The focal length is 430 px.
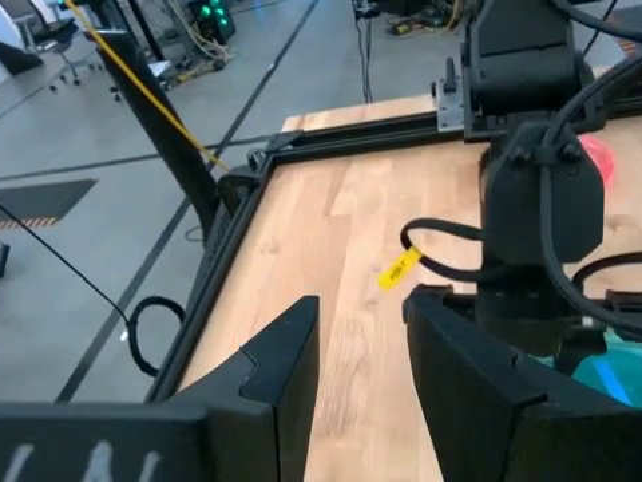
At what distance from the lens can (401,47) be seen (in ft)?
11.36

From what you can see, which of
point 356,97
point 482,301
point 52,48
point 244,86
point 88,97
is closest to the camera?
point 482,301

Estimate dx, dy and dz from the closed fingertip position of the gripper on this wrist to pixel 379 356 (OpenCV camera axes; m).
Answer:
(0.046, 0.095, 0.319)

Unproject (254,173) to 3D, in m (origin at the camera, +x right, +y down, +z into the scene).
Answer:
(-0.109, -0.111, 0.719)

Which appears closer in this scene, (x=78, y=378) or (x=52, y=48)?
(x=78, y=378)

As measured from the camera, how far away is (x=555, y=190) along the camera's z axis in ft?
0.72

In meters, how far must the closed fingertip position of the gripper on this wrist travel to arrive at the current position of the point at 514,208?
0.15

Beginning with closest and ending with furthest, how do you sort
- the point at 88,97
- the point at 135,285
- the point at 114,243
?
1. the point at 135,285
2. the point at 114,243
3. the point at 88,97

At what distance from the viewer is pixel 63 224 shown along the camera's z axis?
8.883 ft

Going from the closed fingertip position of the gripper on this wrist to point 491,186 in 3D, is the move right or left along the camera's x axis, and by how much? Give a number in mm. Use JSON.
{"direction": "right", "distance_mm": 78}

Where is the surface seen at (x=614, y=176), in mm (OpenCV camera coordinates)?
(363, -80, 525)

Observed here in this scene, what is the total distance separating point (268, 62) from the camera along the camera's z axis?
4.01 metres

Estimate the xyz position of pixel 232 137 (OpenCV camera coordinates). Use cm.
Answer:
(-61.9, -72.2, 303.9)

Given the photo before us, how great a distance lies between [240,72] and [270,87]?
25.93 inches

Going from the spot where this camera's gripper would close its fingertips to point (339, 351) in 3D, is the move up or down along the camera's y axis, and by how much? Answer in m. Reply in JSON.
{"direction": "down", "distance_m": 0.094}

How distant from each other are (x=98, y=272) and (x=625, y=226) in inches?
90.60

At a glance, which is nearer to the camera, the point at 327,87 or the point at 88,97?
the point at 327,87

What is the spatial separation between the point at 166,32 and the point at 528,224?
5.26m

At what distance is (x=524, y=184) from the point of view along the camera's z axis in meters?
0.22

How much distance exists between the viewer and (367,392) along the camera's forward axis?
0.40 meters

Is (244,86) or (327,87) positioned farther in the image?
(244,86)

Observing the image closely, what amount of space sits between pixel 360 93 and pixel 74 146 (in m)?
2.46

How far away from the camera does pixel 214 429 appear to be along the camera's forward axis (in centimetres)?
3.7

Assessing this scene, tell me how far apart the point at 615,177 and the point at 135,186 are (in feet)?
9.17

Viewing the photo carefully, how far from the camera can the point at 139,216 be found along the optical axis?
2531 mm

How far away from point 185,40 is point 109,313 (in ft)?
11.27

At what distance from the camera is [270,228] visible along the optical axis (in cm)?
63.5
